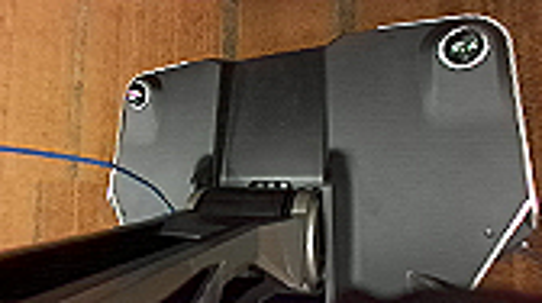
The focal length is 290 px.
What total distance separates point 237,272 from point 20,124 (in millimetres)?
1278

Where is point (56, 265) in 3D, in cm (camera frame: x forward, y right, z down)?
(19.2, -14.1, 7.6)

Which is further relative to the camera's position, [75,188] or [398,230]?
[75,188]

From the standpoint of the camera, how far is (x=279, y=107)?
494 millimetres

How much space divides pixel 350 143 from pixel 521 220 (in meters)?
0.21

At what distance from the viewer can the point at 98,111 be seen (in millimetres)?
970

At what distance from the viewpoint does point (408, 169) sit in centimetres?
38.0

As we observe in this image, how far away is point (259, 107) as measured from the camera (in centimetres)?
50.9

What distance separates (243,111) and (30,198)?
1036mm

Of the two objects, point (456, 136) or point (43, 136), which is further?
point (43, 136)

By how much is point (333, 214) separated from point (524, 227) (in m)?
0.21

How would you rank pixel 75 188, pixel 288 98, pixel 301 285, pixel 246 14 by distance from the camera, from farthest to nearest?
pixel 75 188 > pixel 246 14 > pixel 288 98 > pixel 301 285

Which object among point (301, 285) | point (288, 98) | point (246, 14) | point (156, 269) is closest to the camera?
point (156, 269)

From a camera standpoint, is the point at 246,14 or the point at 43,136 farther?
the point at 43,136

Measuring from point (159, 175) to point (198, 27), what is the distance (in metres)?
0.52

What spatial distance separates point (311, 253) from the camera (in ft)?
1.08

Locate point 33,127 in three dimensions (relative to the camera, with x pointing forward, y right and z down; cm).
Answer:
(107.7, -87.4, -9.0)

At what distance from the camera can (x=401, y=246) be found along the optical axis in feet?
1.20

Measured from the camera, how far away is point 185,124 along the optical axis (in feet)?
1.69

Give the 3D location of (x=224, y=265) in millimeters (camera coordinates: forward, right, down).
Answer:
(205, -32, 81)

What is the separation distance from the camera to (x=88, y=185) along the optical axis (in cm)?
98.5

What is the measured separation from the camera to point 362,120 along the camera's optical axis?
1.332 feet

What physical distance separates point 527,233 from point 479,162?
0.09 meters
